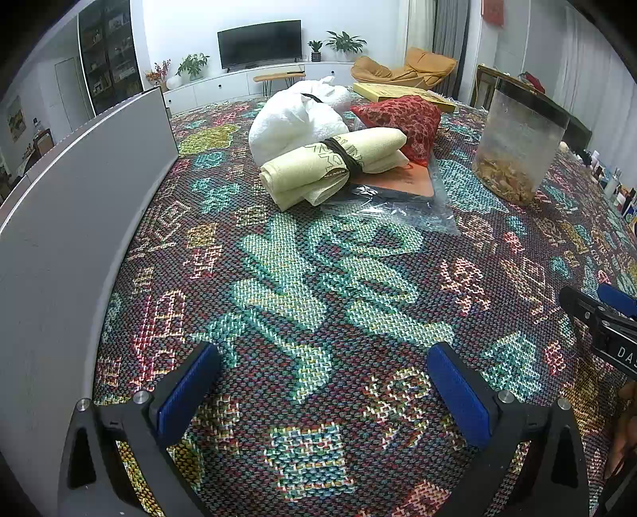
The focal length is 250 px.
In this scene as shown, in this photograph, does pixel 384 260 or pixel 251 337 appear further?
pixel 384 260

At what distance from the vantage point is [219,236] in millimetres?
165

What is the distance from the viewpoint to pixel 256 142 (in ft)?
0.56

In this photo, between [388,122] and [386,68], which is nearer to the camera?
[388,122]

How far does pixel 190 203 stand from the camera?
194 millimetres

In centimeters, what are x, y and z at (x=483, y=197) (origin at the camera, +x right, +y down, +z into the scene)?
(16.0, -7.5, 19.7)

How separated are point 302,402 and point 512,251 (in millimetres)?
191

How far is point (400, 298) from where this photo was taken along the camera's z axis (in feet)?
0.45

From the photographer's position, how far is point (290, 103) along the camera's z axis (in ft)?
0.51

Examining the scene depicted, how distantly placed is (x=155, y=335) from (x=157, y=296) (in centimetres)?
2.9

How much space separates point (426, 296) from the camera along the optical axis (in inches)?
5.38

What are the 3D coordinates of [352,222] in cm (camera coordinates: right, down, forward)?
(2.2, -3.7, 17.2)

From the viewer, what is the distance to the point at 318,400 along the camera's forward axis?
10.5 centimetres

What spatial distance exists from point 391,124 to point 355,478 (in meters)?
0.26

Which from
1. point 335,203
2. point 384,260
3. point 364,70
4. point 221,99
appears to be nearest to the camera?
point 384,260

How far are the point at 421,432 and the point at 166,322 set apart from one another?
0.15 meters

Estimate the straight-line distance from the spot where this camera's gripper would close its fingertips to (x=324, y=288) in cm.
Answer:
2.8

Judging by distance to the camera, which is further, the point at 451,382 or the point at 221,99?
the point at 221,99

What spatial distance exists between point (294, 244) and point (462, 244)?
0.12m

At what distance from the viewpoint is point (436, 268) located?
14.8cm

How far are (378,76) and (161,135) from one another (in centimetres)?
212.3

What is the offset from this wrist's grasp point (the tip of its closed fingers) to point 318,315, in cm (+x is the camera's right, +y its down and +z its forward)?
(-0.2, -1.2, 0.0)

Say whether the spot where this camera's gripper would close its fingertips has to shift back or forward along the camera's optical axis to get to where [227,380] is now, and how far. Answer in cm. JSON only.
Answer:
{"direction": "back", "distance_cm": 2.1}

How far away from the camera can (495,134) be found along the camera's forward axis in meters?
0.17

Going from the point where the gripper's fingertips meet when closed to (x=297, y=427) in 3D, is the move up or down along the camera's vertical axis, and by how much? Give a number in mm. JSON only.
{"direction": "down", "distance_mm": 36}

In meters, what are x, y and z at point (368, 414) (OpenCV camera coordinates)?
(0.022, 0.066, 0.100)

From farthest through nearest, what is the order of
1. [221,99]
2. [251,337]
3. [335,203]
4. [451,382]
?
[221,99]
[335,203]
[251,337]
[451,382]
